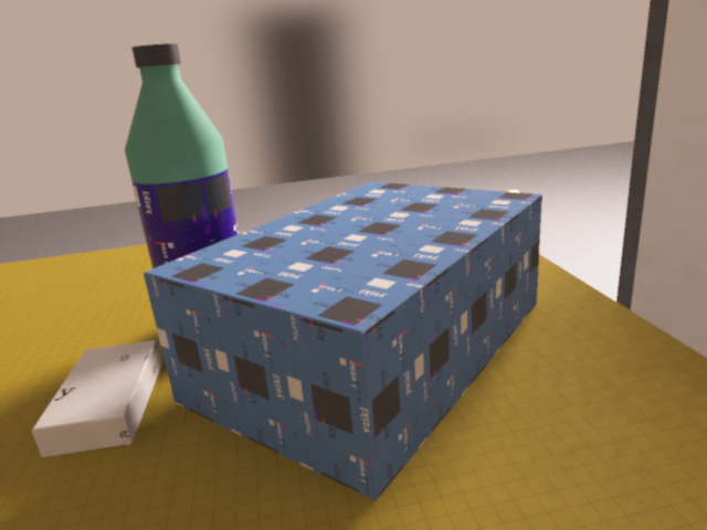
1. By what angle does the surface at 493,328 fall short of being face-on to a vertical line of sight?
90°
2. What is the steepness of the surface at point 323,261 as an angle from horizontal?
0°
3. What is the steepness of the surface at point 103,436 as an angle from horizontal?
90°
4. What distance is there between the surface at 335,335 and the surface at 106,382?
7.4 in
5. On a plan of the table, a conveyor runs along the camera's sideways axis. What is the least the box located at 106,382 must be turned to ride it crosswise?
6°
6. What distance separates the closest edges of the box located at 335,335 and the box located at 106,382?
0.7 in
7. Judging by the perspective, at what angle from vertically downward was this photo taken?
69°
